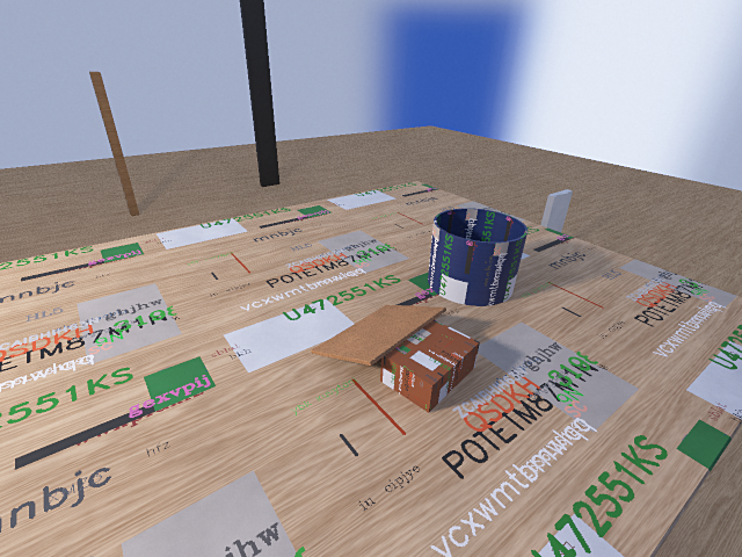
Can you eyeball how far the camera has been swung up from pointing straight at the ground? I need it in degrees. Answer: 60
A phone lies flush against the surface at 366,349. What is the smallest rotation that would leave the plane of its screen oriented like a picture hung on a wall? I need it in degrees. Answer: 67
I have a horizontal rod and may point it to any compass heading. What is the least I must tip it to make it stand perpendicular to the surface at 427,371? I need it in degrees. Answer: 90
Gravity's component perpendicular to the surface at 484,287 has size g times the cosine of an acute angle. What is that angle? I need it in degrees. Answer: 89
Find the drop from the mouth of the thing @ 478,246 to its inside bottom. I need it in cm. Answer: 9.2
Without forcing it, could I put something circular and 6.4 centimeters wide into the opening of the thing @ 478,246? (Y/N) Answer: Y
